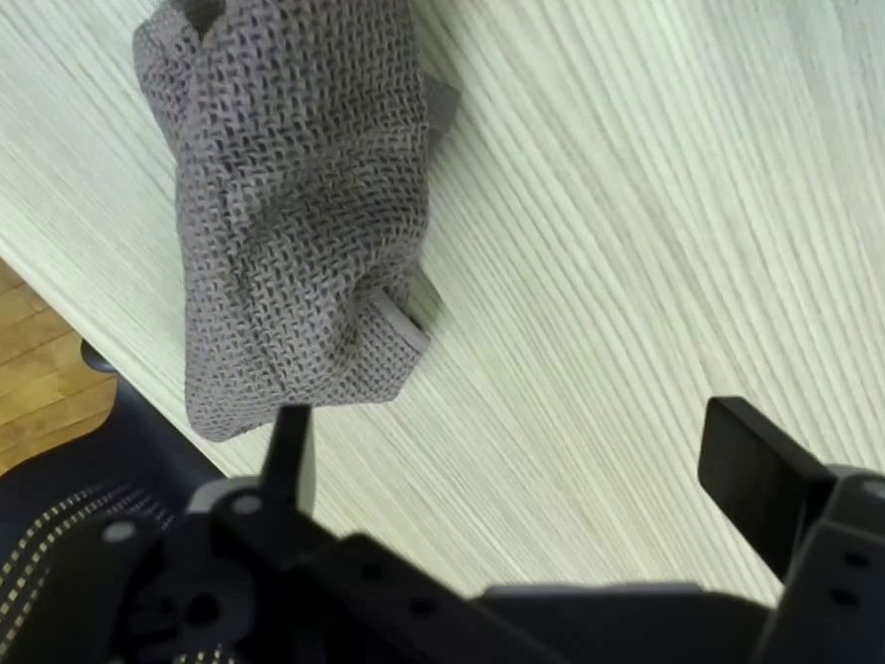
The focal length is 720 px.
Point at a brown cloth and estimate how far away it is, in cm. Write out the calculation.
Location: (306, 219)
Opposite edges: (176, 223), (428, 185)
Span in the image = sqrt((428 - 176)^2 + (223 - 185)^2) = 255 px
Actual span: about 8.8 cm
Distance from the camera = focal length * actual span / span in the image = 720 * 8.8 / 255 = 24.8 cm
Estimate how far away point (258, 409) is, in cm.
28.0
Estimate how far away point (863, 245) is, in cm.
29.4
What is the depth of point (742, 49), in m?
0.258
